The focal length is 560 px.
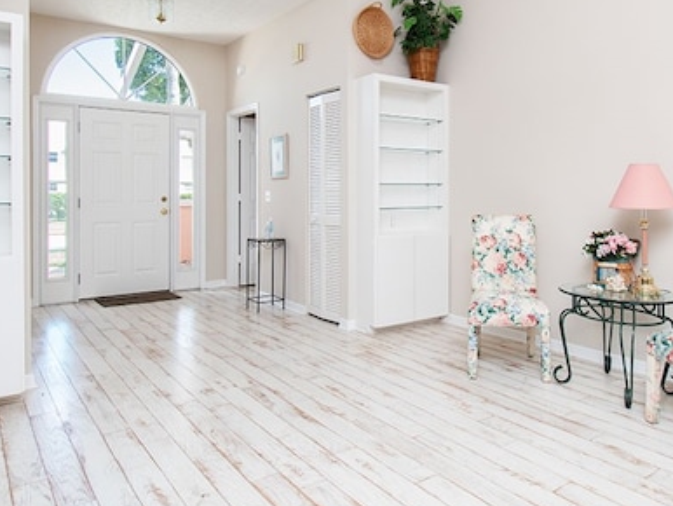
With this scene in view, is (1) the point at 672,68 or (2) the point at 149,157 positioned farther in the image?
(2) the point at 149,157

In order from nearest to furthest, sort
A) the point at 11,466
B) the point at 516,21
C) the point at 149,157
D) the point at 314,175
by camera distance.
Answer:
the point at 11,466 < the point at 516,21 < the point at 314,175 < the point at 149,157

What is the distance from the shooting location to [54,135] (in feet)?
18.6

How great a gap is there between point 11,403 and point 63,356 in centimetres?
88

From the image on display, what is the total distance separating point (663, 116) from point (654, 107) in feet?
0.26

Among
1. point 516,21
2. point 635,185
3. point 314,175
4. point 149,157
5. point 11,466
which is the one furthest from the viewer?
point 149,157

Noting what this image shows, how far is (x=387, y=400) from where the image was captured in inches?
125

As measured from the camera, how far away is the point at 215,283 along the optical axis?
681 centimetres

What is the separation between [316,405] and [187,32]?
4630 mm

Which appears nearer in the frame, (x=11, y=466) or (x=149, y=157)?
(x=11, y=466)

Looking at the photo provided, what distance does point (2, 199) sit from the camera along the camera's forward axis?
3.16 meters

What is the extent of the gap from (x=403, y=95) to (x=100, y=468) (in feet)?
11.8

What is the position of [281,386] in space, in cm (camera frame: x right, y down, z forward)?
(-32, 78, 341)

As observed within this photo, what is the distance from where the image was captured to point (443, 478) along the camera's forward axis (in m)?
2.34

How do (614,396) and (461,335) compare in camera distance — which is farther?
(461,335)

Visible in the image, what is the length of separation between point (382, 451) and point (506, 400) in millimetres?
941

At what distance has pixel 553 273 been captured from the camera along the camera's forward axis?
13.3ft

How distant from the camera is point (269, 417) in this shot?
2.96 m

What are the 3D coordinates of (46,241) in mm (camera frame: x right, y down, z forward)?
(-2965, -135, 5753)

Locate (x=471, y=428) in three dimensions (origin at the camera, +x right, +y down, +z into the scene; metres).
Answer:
(0.66, 0.84, 2.82)

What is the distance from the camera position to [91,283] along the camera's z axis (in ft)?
19.8

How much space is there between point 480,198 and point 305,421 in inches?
96.2

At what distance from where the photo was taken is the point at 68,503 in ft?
7.15
